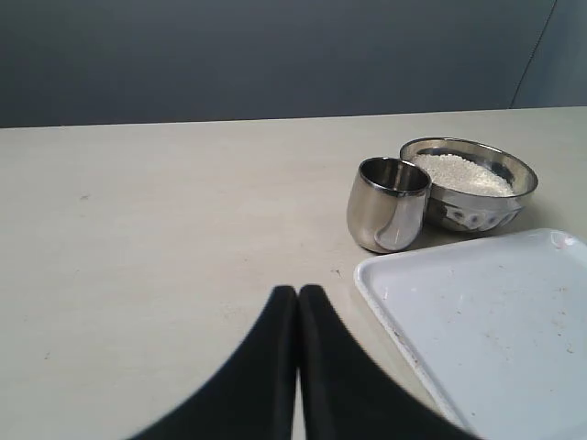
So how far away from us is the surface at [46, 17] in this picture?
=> about 0.762 m
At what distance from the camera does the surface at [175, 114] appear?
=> about 0.930 m
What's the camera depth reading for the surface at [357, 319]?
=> about 0.377 m
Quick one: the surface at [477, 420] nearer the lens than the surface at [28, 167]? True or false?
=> true
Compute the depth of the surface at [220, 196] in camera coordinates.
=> about 0.523 m
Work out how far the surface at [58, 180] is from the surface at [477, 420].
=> about 0.481 m
